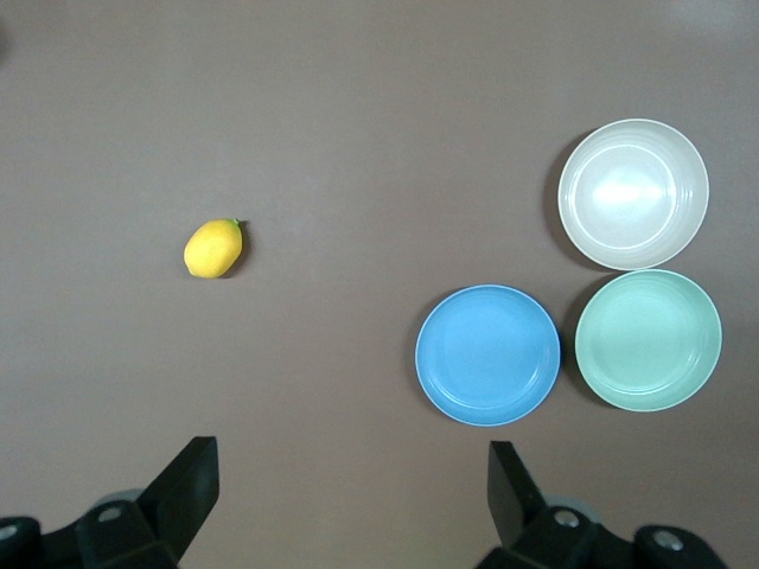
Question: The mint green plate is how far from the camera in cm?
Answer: 63.3 cm

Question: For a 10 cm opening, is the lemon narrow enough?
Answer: Yes

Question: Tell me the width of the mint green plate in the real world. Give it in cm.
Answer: 19.4 cm

